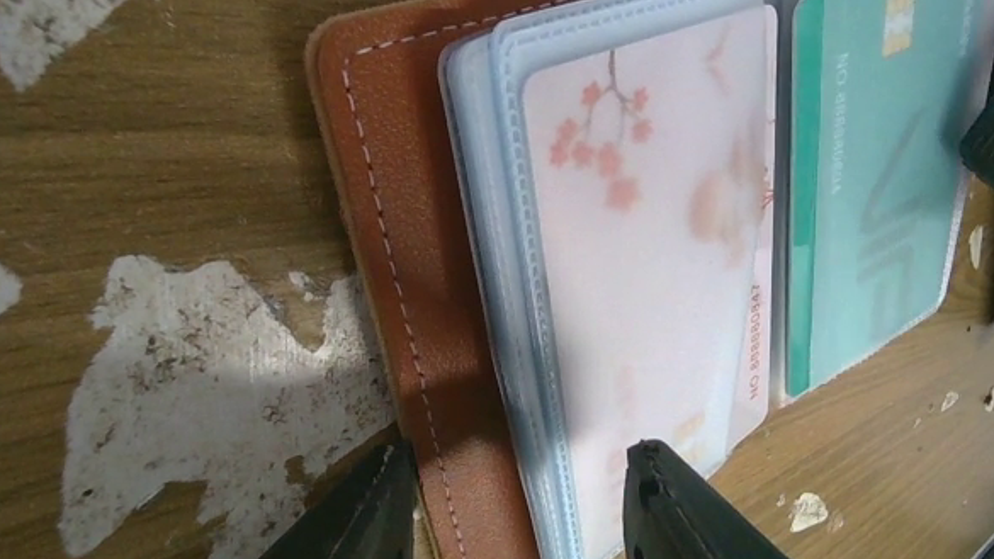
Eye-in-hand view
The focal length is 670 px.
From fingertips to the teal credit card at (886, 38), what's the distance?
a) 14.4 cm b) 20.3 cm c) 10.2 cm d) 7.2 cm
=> c
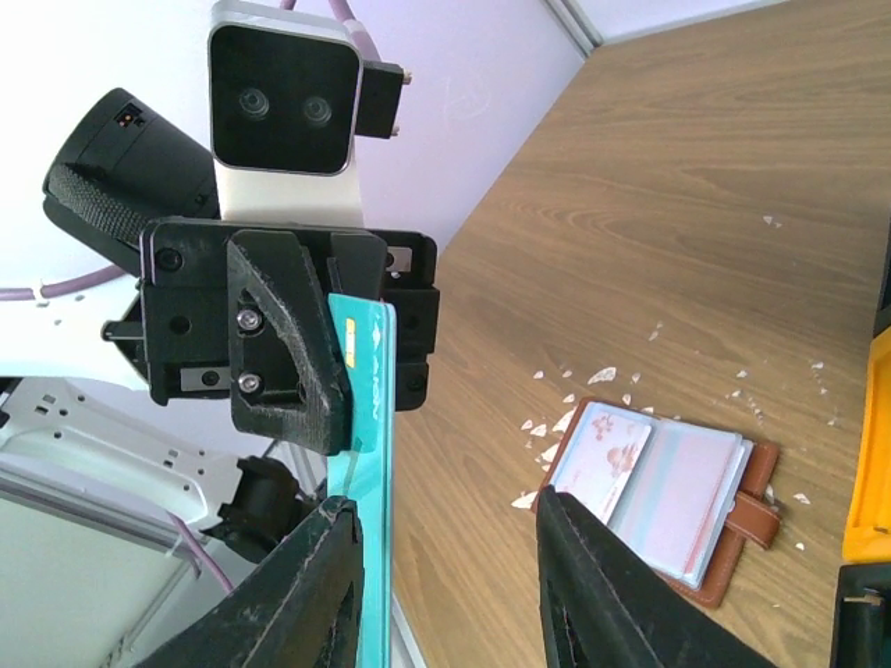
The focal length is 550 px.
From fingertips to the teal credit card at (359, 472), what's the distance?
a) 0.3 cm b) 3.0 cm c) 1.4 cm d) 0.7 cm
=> b
